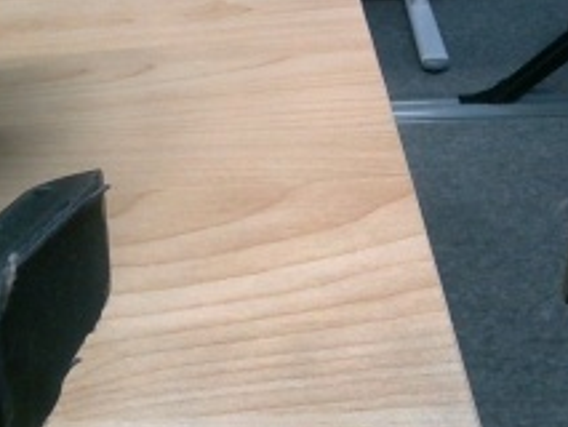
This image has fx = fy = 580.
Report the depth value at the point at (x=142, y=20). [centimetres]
32.5
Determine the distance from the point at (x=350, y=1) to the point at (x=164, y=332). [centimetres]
23.6
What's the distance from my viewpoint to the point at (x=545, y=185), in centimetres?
113.6
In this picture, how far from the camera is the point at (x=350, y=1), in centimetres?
32.5
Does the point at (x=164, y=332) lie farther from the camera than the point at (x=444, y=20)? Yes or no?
no
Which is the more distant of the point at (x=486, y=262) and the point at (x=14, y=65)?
point at (x=486, y=262)
